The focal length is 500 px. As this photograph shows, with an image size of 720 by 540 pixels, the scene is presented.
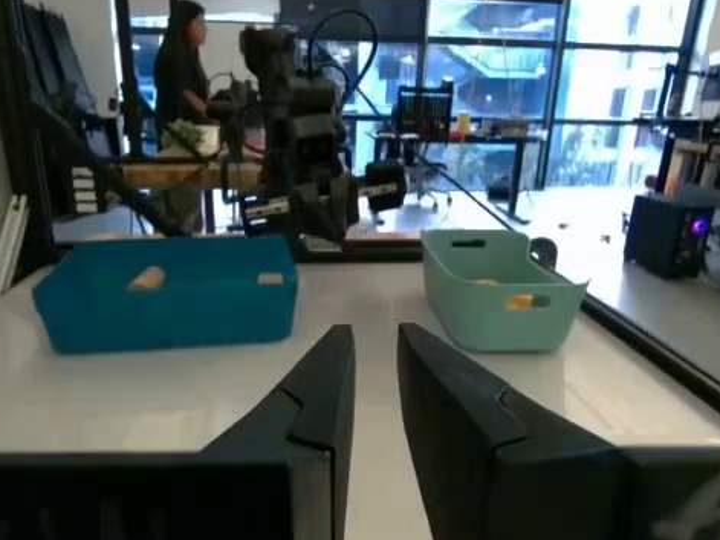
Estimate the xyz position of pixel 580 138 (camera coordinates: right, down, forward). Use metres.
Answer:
(2.022, -1.211, 4.639)

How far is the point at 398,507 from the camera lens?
12.27 inches

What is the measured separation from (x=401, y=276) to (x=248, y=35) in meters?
0.434

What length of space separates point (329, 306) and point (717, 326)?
270.5cm

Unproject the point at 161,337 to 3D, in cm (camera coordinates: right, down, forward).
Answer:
(-19.4, 6.5, 47.9)

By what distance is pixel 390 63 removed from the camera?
431.4 cm

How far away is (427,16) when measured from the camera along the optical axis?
13.958 feet

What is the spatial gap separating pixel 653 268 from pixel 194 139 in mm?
2908

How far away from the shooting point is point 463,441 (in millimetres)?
71

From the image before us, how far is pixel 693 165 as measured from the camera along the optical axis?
3451 mm

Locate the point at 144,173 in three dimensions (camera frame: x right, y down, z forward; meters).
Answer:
(-0.732, -0.327, 1.659)

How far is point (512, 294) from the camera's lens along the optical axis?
0.470 meters

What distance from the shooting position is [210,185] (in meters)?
1.683

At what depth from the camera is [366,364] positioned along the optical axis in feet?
1.559

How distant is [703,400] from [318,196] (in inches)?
15.64

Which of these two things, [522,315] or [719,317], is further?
[719,317]

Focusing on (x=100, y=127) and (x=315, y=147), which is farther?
(x=100, y=127)

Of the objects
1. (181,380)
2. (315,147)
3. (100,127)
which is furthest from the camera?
(100,127)

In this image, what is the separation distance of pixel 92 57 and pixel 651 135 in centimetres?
441.0

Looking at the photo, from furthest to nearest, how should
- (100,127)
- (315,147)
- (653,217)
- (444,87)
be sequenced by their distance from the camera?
(444,87)
(653,217)
(100,127)
(315,147)

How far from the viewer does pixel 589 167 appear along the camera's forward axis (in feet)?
15.451

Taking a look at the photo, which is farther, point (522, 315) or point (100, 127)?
point (100, 127)

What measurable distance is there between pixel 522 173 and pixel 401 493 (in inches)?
186.13
